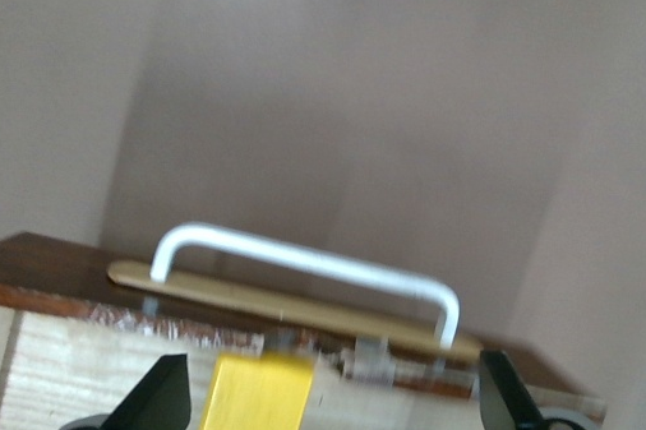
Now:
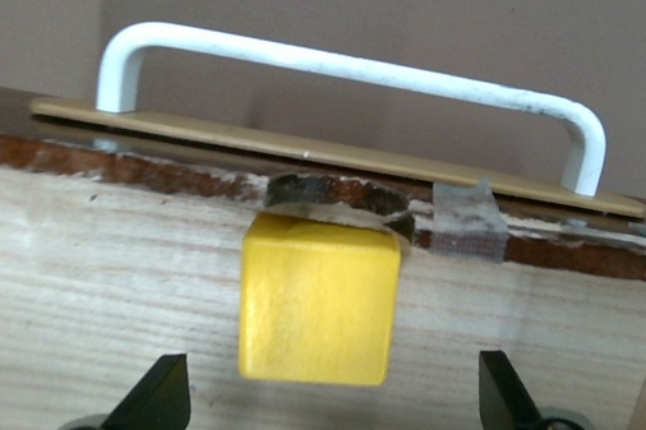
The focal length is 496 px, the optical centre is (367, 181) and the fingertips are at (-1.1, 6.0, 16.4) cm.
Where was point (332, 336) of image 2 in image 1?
[262, 423]
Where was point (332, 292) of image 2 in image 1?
[268, 395]
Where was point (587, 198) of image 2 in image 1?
[446, 347]
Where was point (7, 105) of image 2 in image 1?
[96, 273]
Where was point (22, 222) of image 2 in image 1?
[63, 337]
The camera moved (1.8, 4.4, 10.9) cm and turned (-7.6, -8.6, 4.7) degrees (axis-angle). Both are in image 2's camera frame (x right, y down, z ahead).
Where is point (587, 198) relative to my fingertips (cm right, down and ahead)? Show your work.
Match in image 1: (446, 347)
Lens distortion: small
Without the rotation = (446, 347) rotated by (7.6, 8.6, -4.7) degrees = (532, 271)
Shift in y = 271 - 198 = 73 px
Pixels from centre = 271 - 181 = 90 px
Depth = (focal length × move down - pixels from centre × move ahead) / shift = (496 × 4.4 - 90 × 10.9) / 73 = (2182.4 - 981) / 73 = 1201.4 / 73 = 16.5 cm
Right of the camera = (x - centre x) × depth / focal length = (587 - 367) × 16.5 / 496 = 7.3 cm
Down from the camera = (y - centre y) × depth / focal length = (198 - 181) × 16.5 / 496 = 0.6 cm
Offset = (right, down, depth) - fingertips = (7.3, 0.6, 16.5) - (-1.1, 6.0, 16.4) = (8.4, -5.4, 0.1) cm
Between the fingers? no
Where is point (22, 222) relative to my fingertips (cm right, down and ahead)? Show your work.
Match in image 1: (63, 337)
Lens distortion: small
Without the rotation = (63, 337) rotated by (7.6, 8.6, -4.7) degrees = (175, 278)
Shift in x = 175 - 22 = 153 px
Pixels from centre = 175 - 367 = -192 px
Depth = (focal length × move right - pixels from centre × move ahead) / shift = (496 × 1.8 - (-192) × 10.9) / 153 = (892.8 - (-2092.8)) / 153 = 2985.6 / 153 = 19.5 cm
Right of the camera = (x - centre x) × depth / focal length = (22 - 367) × 19.5 / 496 = -13.6 cm
Down from the camera = (y - centre y) × depth / focal length = (222 - 181) × 19.5 / 496 = 1.6 cm
Offset = (right, down, depth) - fingertips = (-13.6, 1.6, 19.5) - (-1.1, 6.0, 16.4) = (-12.5, -4.4, 3.1) cm
Between the fingers? no
